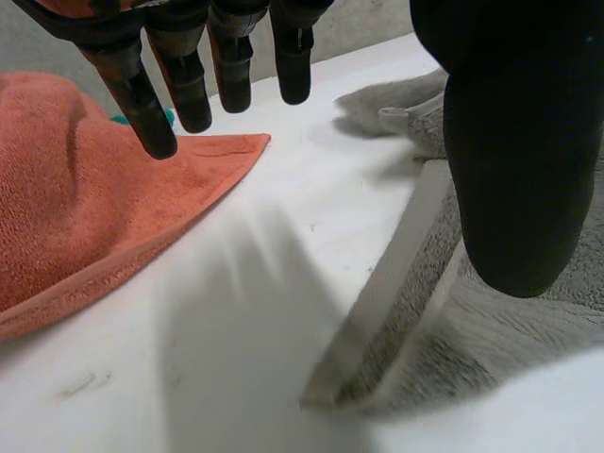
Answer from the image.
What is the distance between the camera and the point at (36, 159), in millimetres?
241 millimetres
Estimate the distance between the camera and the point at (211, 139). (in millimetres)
403 millimetres
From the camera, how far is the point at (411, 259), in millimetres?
195 millimetres
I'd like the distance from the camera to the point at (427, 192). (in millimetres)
240 millimetres
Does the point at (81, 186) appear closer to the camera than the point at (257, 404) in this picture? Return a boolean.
false
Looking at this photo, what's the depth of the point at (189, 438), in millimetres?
144 millimetres
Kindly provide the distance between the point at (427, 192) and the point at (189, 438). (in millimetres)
190 millimetres
